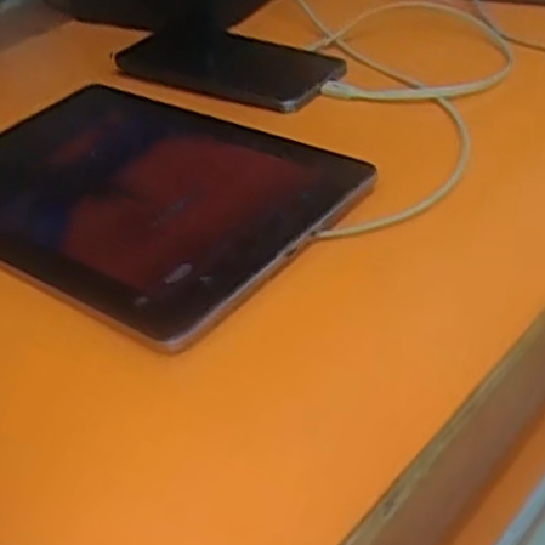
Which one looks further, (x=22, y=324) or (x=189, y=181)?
(x=189, y=181)

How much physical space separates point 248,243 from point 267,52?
24.0cm

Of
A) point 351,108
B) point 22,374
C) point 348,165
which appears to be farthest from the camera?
point 351,108

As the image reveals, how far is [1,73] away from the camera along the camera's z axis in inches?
26.78

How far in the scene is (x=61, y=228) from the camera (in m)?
0.45

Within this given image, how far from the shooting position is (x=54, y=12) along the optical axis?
0.73 metres

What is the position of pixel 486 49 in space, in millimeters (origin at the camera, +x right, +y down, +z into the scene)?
(156, -163, 580)

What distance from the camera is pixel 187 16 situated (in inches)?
24.91

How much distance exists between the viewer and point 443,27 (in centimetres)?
59.2

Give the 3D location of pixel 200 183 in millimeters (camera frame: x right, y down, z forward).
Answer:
(-39, -49, 453)

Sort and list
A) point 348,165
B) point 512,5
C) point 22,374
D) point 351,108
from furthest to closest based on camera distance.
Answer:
point 512,5
point 351,108
point 348,165
point 22,374

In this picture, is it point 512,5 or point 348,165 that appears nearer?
point 348,165

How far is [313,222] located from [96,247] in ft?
0.37

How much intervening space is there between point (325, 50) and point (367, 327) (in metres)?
0.26

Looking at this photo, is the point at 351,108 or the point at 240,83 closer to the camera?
the point at 351,108

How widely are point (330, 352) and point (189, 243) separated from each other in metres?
0.09

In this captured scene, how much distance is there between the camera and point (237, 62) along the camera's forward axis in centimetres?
63.0

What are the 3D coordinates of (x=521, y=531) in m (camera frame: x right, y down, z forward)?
(0.308, 0.320, 0.967)

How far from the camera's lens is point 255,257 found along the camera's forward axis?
1.340 feet

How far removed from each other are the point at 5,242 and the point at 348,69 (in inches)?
10.56

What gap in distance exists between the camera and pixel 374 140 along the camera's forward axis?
1.734 feet

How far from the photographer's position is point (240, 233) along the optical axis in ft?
1.38

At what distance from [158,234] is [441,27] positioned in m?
0.29
